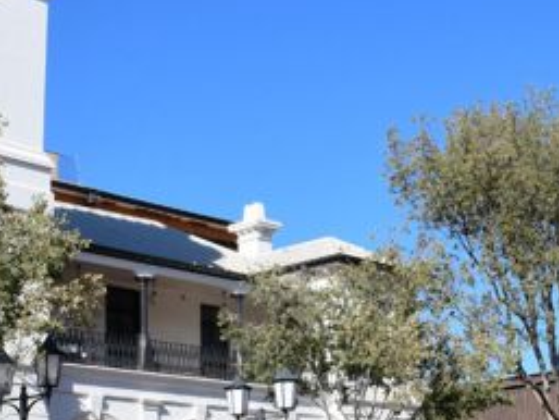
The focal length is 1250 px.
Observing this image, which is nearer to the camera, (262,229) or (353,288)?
(353,288)

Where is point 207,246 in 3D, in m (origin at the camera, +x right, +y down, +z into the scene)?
(-2.08, 1.11, 37.23)

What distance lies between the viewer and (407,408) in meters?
26.0

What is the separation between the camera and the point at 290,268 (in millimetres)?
28787

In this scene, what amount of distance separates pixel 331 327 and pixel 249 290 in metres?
3.31

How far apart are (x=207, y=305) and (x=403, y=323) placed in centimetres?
981

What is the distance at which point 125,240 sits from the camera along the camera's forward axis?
32992 mm

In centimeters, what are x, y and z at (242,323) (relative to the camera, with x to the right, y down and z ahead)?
(-94, 293, 3242)

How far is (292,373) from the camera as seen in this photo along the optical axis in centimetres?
2633

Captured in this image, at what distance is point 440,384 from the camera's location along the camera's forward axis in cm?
2522

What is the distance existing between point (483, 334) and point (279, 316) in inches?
170

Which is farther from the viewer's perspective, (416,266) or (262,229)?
(262,229)

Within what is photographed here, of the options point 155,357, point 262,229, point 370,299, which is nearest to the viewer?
point 370,299

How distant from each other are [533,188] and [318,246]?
53.4 feet

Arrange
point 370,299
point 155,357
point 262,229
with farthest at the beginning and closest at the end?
point 262,229, point 155,357, point 370,299

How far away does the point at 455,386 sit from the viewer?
82.6 feet

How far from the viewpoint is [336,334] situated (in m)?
25.3

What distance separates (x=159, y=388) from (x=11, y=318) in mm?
12964

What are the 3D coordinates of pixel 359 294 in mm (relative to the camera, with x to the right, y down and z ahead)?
(1635, 1722, 25307)

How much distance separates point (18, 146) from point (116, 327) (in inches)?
196

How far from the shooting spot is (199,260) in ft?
114

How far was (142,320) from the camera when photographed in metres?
30.3
